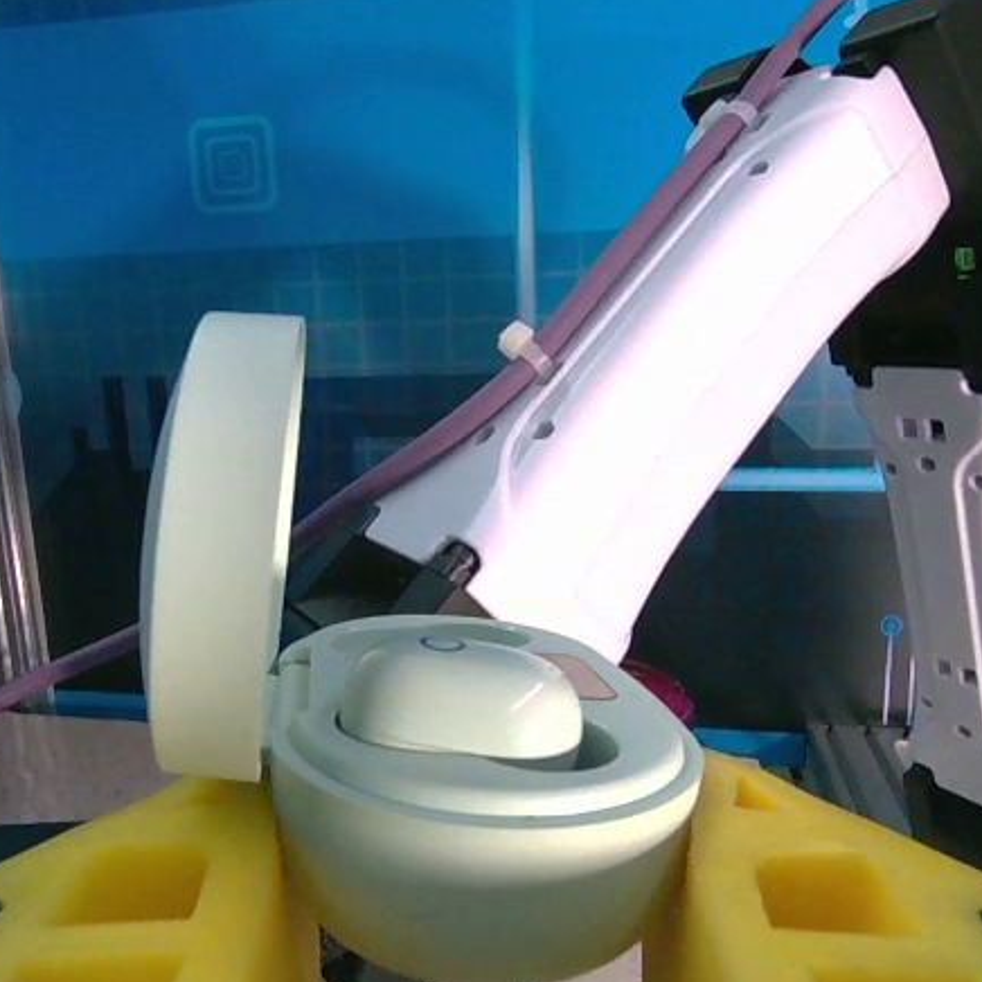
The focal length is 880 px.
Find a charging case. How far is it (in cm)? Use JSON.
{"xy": [483, 789], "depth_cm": 7.1}
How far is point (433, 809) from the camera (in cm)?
7.1
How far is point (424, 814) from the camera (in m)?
0.070
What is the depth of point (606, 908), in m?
0.073
